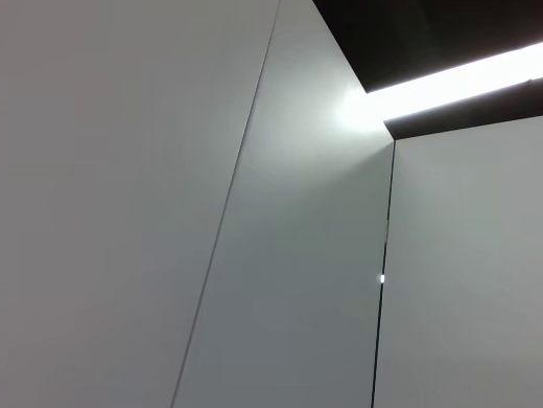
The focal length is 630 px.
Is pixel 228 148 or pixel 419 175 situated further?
pixel 419 175

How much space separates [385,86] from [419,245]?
2110mm

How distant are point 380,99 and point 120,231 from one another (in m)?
2.612

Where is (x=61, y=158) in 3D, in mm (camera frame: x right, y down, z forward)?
(-156, -34, 475)

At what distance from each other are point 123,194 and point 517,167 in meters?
0.697

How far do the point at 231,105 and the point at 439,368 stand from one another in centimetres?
50.1

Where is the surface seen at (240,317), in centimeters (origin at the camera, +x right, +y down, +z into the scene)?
(-3.2, 11.7, 65.5)

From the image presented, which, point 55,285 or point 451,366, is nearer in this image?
point 55,285

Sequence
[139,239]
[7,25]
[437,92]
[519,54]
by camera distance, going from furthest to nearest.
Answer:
[437,92], [519,54], [139,239], [7,25]

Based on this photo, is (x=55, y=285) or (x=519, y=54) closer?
(x=55, y=285)

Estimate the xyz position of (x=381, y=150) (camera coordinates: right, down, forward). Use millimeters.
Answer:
(190, -93, 1101)

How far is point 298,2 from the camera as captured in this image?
0.848 metres

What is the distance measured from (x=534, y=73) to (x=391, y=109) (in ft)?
2.444

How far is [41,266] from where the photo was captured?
0.448m

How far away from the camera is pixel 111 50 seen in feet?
1.742

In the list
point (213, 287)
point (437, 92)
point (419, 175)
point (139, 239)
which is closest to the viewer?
point (139, 239)

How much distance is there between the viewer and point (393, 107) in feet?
9.803

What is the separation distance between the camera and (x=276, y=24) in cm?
79.1

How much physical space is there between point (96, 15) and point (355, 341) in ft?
1.927

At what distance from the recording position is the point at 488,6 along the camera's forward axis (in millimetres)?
2480

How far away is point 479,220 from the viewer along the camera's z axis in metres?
0.997

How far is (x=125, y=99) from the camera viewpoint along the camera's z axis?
0.540m

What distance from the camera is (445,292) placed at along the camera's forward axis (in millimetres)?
969
